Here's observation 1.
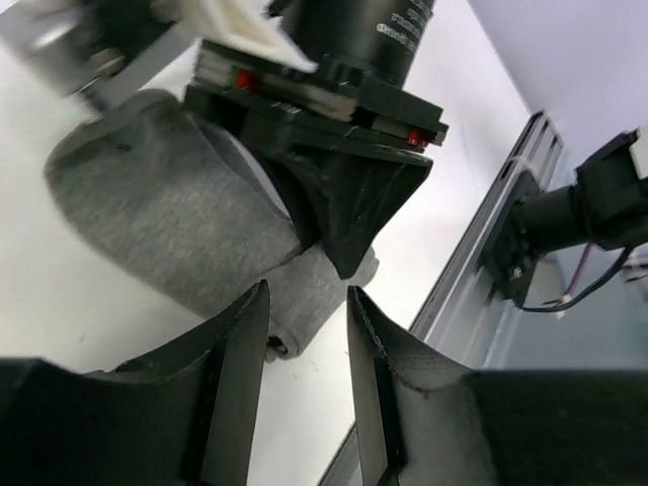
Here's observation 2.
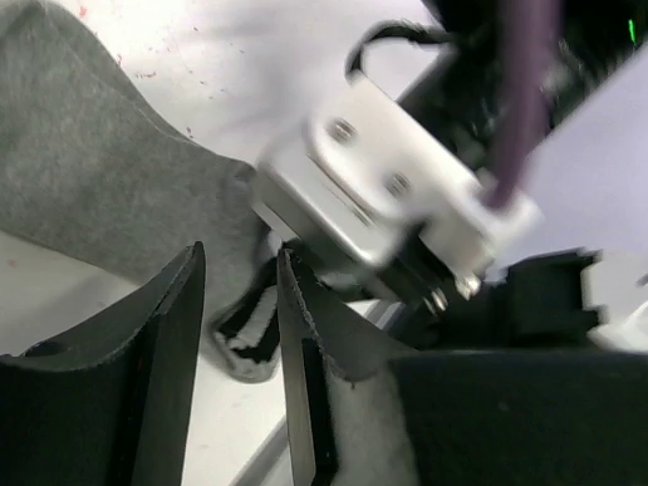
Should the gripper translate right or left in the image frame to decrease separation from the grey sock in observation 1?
left

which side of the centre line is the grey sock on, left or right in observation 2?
left

